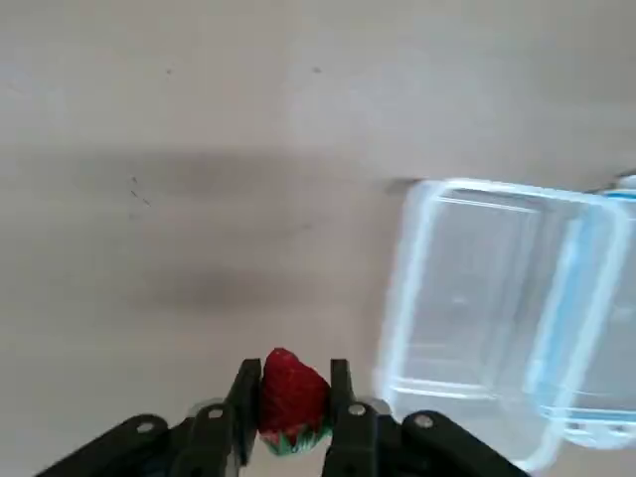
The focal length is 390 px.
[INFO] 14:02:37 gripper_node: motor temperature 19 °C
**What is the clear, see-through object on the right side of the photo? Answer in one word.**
Container

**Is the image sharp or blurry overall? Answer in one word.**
Blurry

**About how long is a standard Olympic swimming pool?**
50 metres

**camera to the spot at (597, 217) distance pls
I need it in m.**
Around 0.294 metres.

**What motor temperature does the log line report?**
The log line reports a motor temperature of 19 °C.

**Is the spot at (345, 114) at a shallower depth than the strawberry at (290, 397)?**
no

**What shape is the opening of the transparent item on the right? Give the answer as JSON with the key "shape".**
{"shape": "rounded rectangle"}

